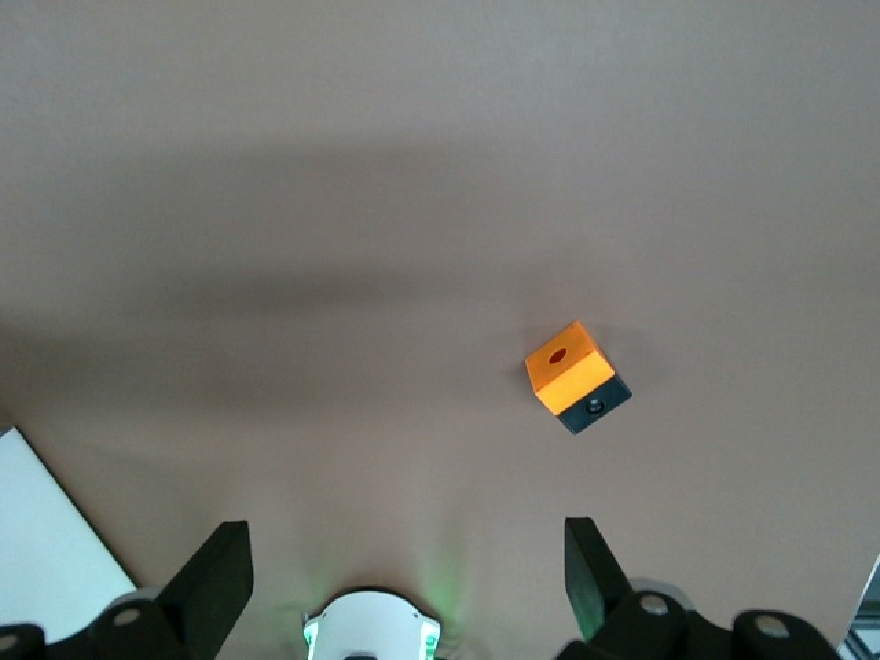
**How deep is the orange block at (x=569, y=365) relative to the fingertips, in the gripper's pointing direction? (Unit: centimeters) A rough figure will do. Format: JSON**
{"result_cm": 34}

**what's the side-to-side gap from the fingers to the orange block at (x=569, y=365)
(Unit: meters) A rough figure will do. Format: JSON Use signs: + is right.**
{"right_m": 0.13}

